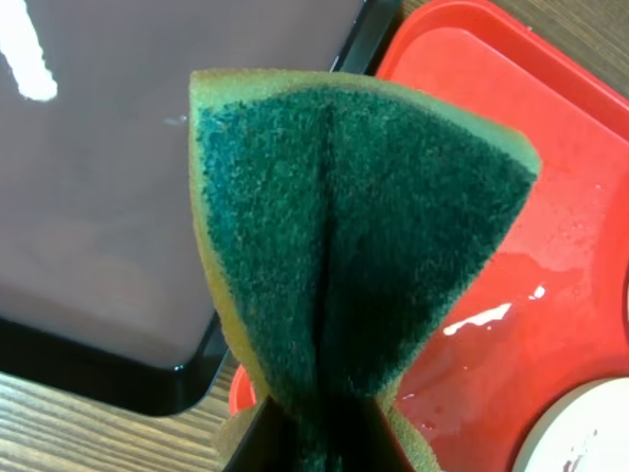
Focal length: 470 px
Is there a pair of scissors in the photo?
No, there isn't.
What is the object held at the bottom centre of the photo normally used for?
It is normally used for scrubbing and cleaning things such as dishes.
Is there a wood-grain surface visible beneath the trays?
Yes, there is.
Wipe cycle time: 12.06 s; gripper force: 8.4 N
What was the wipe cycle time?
The wipe cycle time was 12.06 s.
Camera-to-sponge @ (344, 233) range (centimeters)?
8.0
